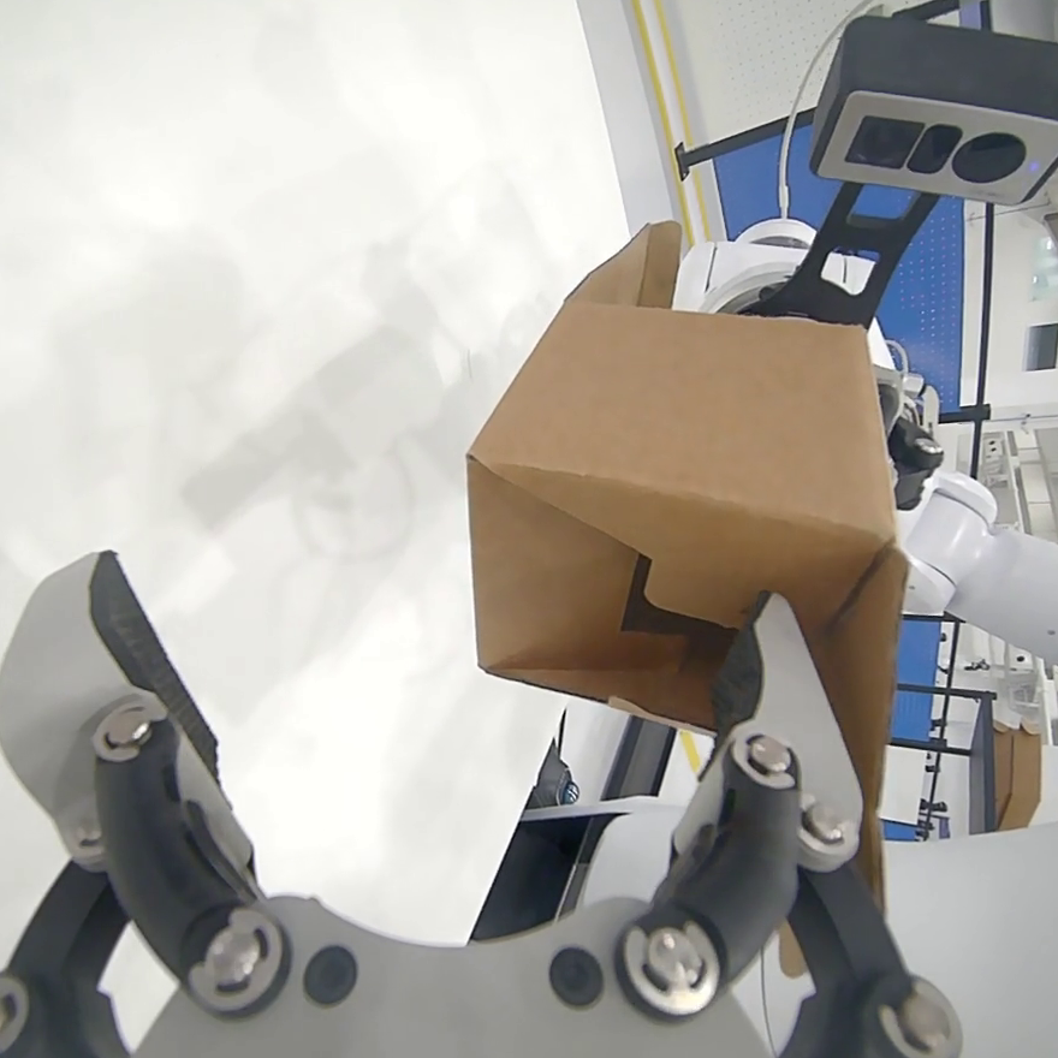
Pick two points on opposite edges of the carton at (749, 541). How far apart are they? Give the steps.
Physical span ≈ 9.0 cm
Endpoints: (496, 405), (897, 622)
Span in the image = √((897 − 496)² + (622 − 405)²) = 456 px
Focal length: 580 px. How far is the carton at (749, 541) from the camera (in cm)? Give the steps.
Depth = focal length × physical span / span in the image = 580 × 9.0 / 456 = 11.4 cm
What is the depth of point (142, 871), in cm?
6.5
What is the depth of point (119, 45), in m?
0.190
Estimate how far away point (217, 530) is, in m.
0.230
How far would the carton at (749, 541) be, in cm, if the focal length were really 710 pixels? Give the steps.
Depth = focal length × physical span / span in the image = 710 × 9.0 / 456 = 14.0 cm
